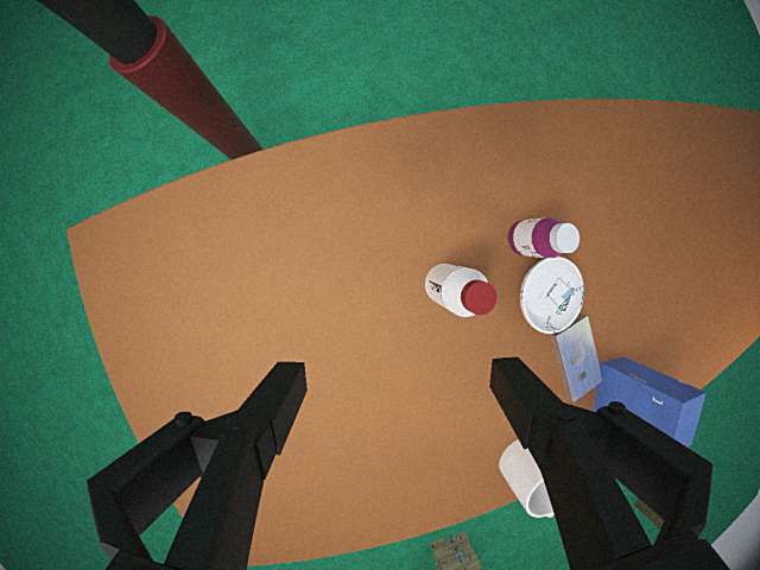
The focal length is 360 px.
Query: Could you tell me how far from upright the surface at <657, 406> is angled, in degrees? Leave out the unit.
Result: 0
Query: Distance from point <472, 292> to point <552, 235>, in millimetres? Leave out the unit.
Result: 112
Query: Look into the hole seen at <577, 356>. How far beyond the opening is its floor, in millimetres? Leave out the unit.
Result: 12
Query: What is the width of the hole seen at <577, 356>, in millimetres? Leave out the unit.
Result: 29
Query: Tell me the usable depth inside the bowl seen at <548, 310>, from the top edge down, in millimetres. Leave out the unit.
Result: 23
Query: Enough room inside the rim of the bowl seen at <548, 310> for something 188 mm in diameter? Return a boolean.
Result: False
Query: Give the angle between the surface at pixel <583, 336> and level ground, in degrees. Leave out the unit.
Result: 0
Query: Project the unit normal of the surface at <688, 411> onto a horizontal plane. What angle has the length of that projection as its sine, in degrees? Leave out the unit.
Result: 1
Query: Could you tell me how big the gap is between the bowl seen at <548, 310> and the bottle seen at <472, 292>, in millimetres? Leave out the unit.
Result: 66
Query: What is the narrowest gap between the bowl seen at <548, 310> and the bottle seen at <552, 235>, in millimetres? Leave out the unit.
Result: 7
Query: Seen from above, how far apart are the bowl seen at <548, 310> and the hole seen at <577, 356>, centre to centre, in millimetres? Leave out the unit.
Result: 105
